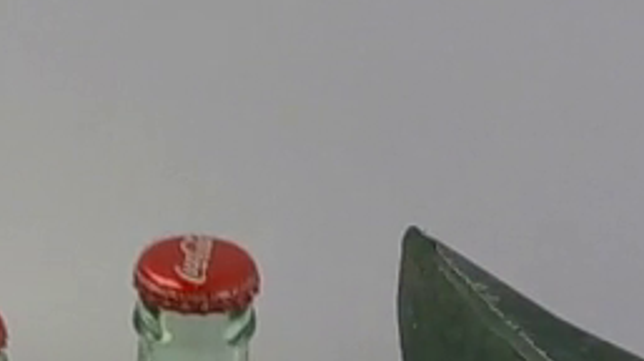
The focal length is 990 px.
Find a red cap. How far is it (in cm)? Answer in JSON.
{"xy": [194, 277], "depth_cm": 21.9}
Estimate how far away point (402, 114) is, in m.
0.502
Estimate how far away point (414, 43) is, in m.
0.488
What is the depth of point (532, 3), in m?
0.468
